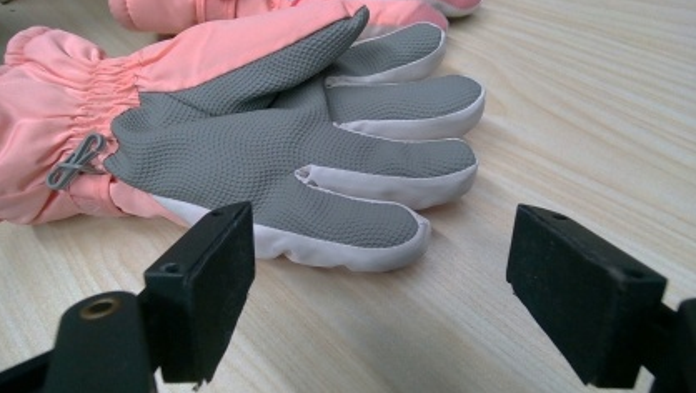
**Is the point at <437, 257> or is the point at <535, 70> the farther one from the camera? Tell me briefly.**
The point at <535, 70>, I'd say.

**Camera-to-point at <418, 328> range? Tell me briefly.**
134 mm or so.

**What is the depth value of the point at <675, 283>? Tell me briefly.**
That's 134 mm.

